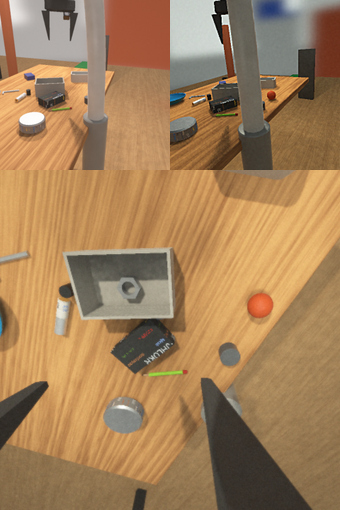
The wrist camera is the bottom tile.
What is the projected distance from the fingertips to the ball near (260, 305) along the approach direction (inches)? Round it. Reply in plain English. Ignoring sideways offset, the ball near (260, 305) is ahead of the fingertips along the gripper's pointing direction by 8 in.
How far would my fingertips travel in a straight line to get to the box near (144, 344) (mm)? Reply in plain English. Right now, the box near (144, 344) is 241 mm from the gripper tips.
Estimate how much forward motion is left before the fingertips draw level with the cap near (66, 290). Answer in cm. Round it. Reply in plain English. Moving straight along its axis, the tool tip reaches the level of the cap near (66, 290) after 23 cm.
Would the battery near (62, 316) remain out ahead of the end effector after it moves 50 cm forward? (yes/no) No
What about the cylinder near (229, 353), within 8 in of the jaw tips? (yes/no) No
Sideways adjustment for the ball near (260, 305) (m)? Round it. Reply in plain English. The lateral shift required before the jaws line up with the ball near (260, 305) is 0.15 m right.
